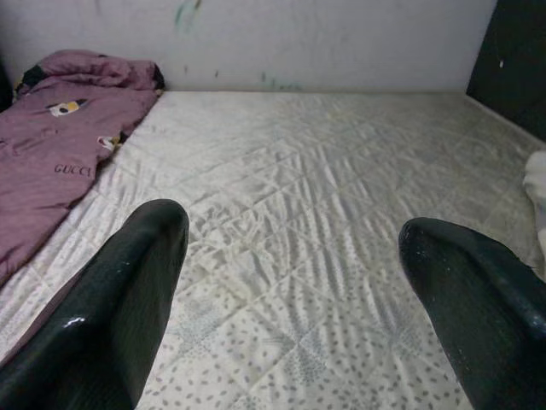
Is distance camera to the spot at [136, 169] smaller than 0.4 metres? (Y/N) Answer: N
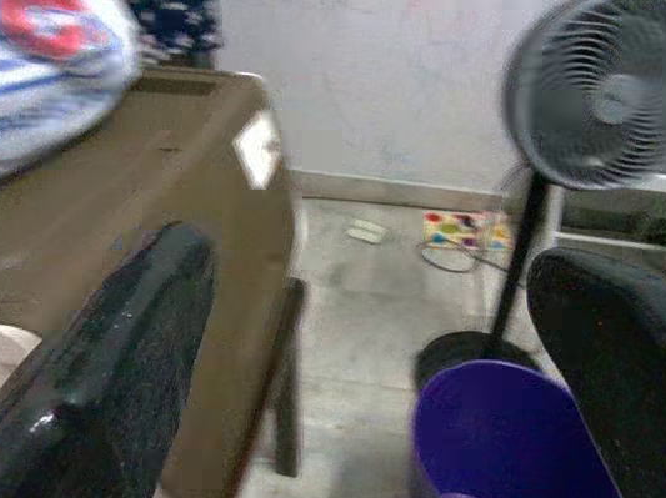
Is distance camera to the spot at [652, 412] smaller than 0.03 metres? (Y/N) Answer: N
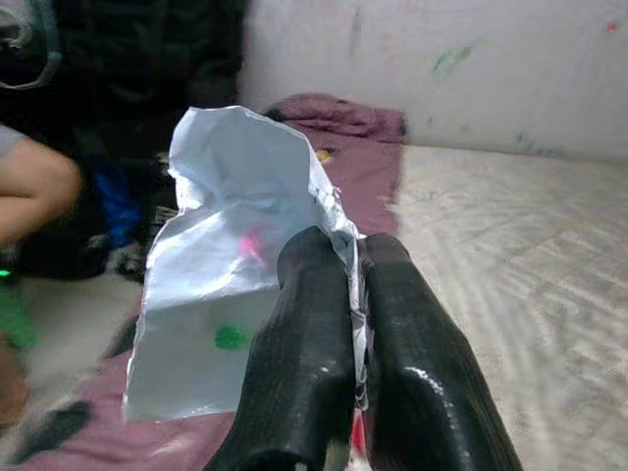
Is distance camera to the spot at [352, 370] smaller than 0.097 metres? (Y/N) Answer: Y
